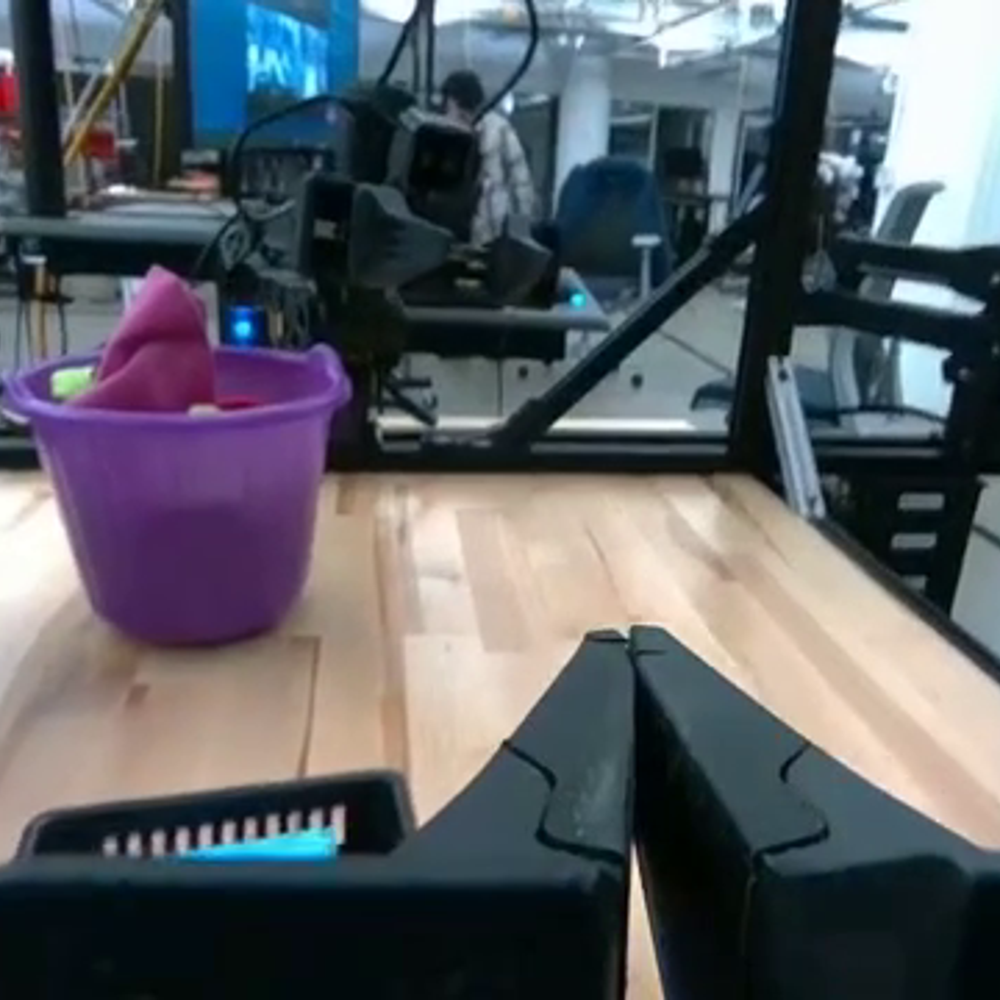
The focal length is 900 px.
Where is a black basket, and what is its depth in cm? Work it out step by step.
Location: (143, 829)
Edges: (37, 818), (409, 813)
Apparent size = √((409 − 37)² + (818 − 813)²) = 372 px
True size ≈ 11.0 cm
Depth = focal length × true size ÷ apparent size = 900 × 11.0 ÷ 372 = 26.6 cm
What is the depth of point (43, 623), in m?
0.48
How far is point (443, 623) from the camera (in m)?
0.51
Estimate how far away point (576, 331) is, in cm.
121.9
